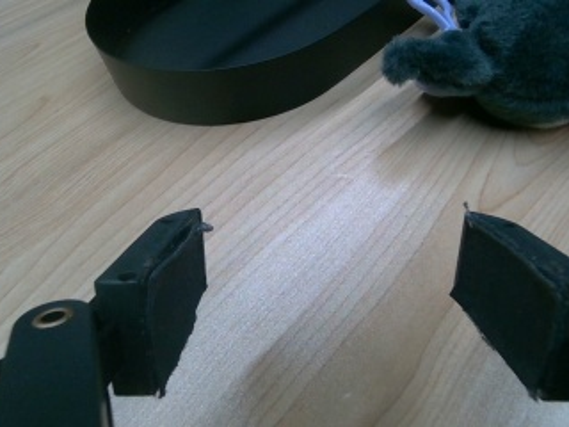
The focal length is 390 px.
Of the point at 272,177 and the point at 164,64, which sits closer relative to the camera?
the point at 272,177

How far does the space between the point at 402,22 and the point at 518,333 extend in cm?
19.3

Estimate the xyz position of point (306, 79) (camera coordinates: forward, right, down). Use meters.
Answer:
(0.185, 0.011, -0.064)

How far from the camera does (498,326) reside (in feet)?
0.268

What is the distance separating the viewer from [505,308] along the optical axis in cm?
7.9

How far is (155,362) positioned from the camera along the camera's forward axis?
0.237 ft

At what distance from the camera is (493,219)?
0.089 meters

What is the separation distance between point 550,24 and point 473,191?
2.56 inches

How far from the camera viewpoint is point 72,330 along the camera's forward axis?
62mm

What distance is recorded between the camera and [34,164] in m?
0.191

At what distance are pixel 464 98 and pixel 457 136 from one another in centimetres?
2.6

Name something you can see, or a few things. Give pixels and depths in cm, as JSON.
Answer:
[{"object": "dark plush toy", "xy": [530, 54], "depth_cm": 13.9}, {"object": "tray", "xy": [226, 80], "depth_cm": 17.2}]

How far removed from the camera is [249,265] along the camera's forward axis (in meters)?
0.145

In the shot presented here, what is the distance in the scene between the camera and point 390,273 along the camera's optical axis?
0.447ft

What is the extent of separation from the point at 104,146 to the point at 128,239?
2.40 inches

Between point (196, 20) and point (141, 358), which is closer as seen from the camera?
point (141, 358)

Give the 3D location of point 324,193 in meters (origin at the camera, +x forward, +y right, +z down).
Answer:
(0.160, 0.017, -0.008)

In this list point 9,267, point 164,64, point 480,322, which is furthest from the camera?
point 164,64
